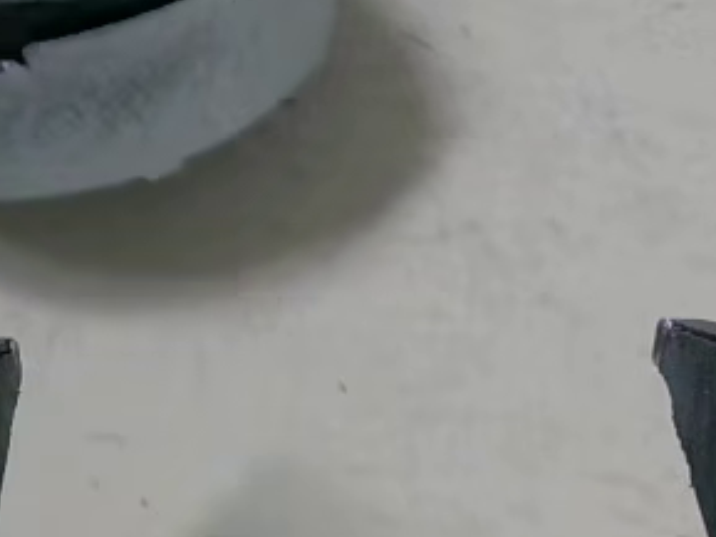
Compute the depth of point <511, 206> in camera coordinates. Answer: about 6.4 inches
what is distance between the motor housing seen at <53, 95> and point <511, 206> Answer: about 3.0 inches
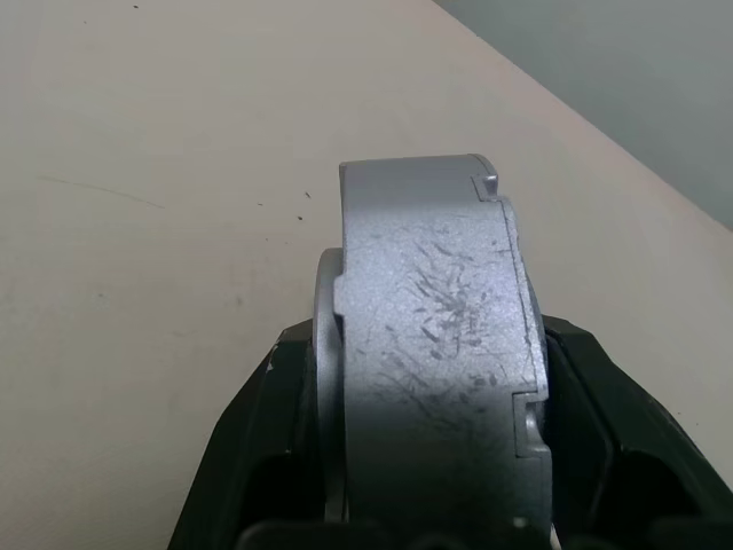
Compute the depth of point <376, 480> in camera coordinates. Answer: about 2.5 inches
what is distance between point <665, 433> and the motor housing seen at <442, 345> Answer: about 1.3 inches
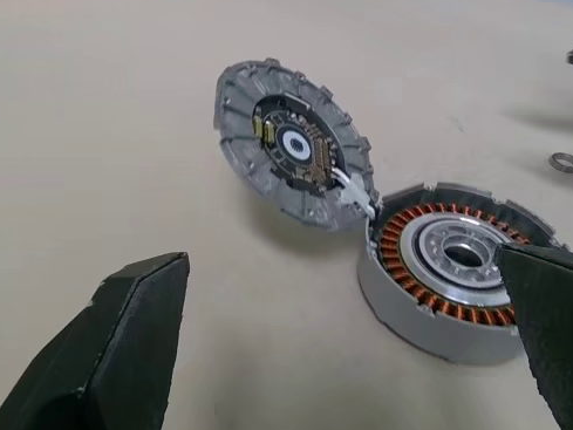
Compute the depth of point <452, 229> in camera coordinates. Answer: about 8.0 inches
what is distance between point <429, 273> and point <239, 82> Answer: about 4.3 inches
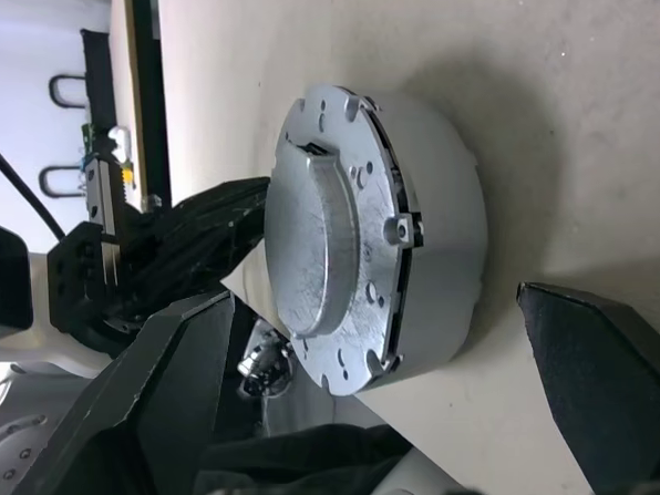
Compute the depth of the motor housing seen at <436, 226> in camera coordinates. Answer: about 3.6 inches
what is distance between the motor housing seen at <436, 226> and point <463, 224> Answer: about 0.3 inches
